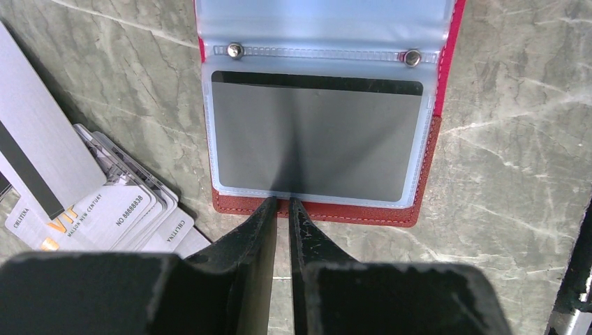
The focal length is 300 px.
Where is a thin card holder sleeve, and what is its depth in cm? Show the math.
Location: (323, 112)
Opposite edges: (204, 113), (440, 113)
Span in the image = 440 - 204 = 236 px
True span: about 10.2 cm
Depth = focal length * true span / span in the image = 300 * 10.2 / 236 = 13.0 cm
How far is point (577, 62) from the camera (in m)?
0.119
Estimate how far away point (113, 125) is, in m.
0.150
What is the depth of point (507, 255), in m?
0.155
